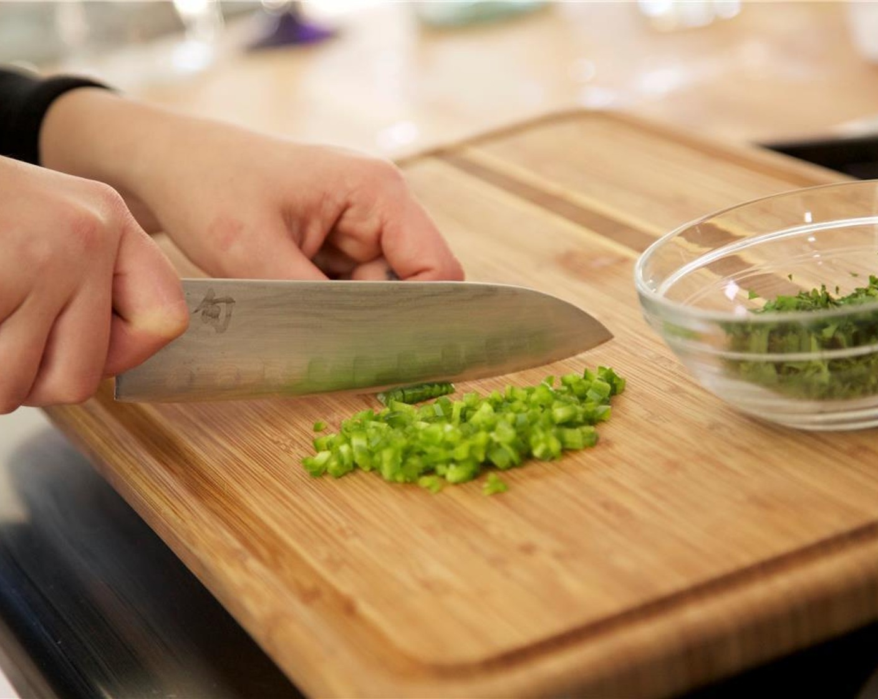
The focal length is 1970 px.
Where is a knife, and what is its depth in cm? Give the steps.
Location: (355, 339)
Opposite edges: (116, 377), (597, 321)
Apparent size = √((597 − 116)² + (377 − 321)²) = 484 px
Real size ≈ 17.0 cm
Depth = focal length × real size / apparent size = 1970 × 17.0 / 484 = 69.2 cm
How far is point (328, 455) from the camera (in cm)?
65.8
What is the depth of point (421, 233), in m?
0.747
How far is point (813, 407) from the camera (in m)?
0.633
